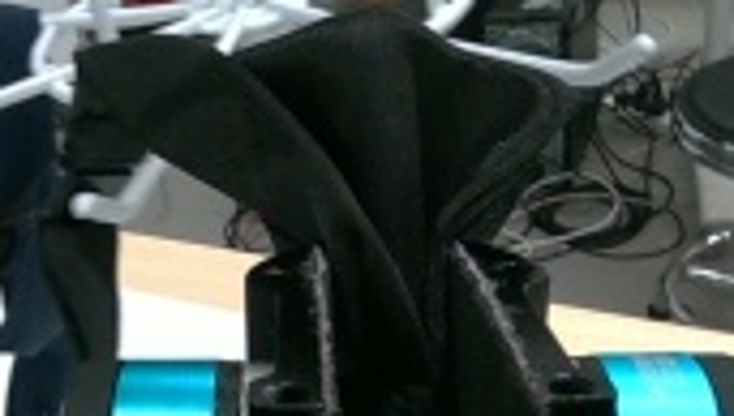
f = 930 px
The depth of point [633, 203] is 172 cm.
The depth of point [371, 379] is 10 cm.
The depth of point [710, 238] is 144 cm.
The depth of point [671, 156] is 188 cm.
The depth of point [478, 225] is 11 cm.
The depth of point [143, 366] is 9 cm.
